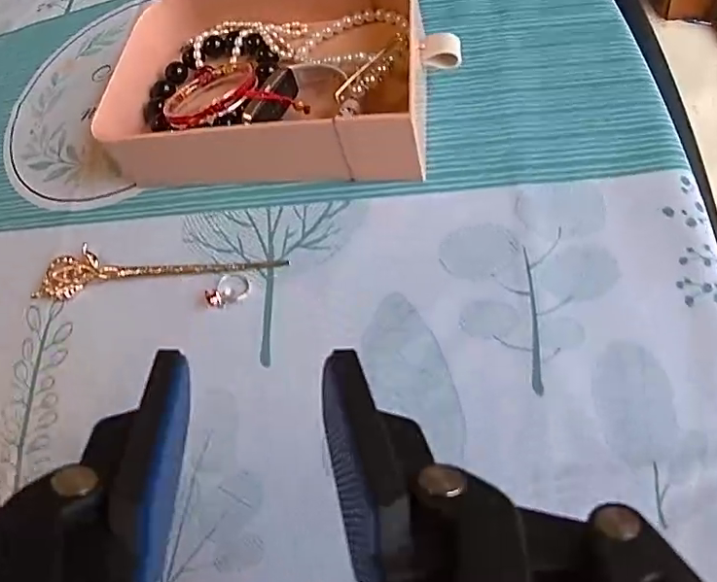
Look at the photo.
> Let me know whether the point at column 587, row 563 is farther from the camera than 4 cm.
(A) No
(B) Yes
B
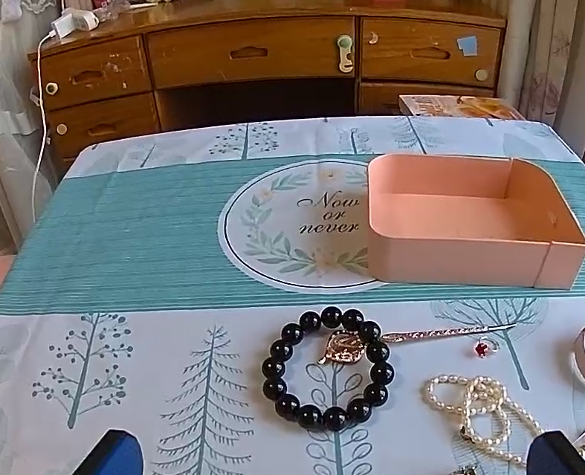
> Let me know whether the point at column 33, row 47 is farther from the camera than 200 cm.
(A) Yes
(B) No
B
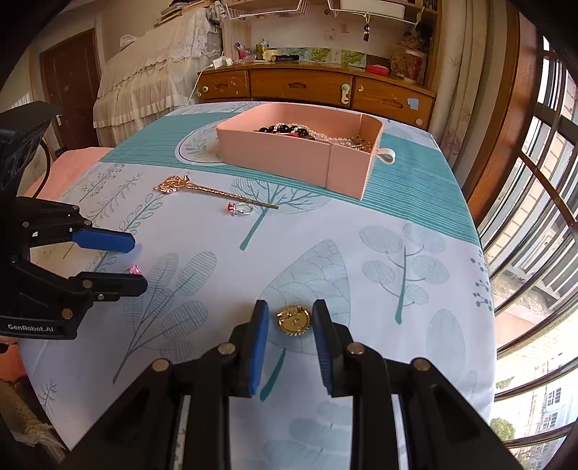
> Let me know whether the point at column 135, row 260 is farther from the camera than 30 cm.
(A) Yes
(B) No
B
